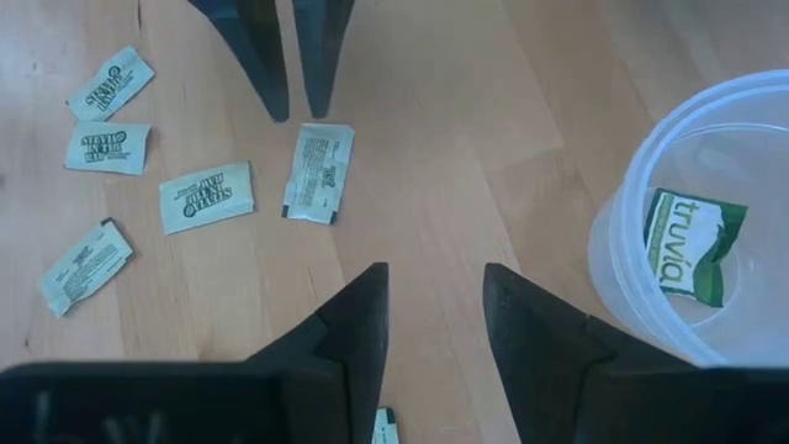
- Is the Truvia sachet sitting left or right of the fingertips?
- Right
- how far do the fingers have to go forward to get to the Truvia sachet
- 8.2 centimetres
